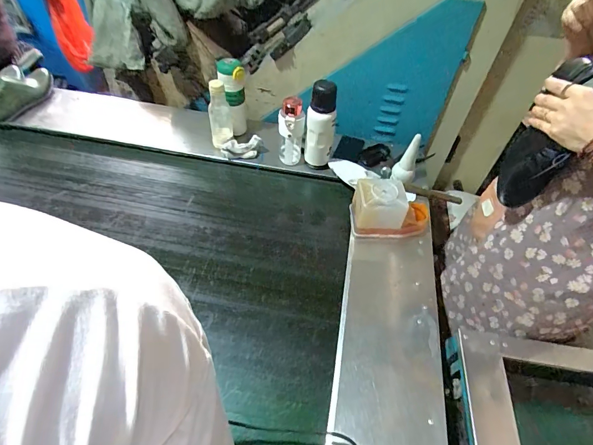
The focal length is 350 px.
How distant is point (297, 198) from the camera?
1022 mm

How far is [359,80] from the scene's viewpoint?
1.122 metres

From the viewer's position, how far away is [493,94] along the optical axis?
3.732 feet

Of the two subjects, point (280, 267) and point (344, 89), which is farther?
point (344, 89)

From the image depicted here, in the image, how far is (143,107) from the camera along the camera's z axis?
1.230 meters

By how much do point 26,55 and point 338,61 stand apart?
167.9 centimetres

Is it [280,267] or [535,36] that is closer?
[280,267]

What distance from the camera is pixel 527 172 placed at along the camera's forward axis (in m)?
0.601

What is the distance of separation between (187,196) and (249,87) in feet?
1.671

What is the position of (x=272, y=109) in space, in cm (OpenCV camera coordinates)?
(-8.4, -40.5, 126.6)

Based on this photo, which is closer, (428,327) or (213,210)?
(428,327)

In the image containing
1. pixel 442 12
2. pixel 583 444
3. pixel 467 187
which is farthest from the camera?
pixel 467 187

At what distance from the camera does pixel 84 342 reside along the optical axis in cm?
15.7

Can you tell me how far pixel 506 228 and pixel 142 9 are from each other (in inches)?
51.63

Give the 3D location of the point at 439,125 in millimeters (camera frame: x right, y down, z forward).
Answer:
(506, -343, 1219)

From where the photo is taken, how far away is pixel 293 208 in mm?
1003

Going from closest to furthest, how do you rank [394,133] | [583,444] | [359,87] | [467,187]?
[583,444]
[359,87]
[394,133]
[467,187]

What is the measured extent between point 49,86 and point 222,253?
87.4cm

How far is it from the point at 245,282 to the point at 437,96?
892mm

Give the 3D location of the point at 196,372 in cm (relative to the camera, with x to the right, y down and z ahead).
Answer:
(-5.4, 8.2, 19.5)

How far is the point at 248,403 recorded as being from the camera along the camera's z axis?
66.6cm

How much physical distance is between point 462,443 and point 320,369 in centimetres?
32.6

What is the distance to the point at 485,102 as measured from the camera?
3.786ft
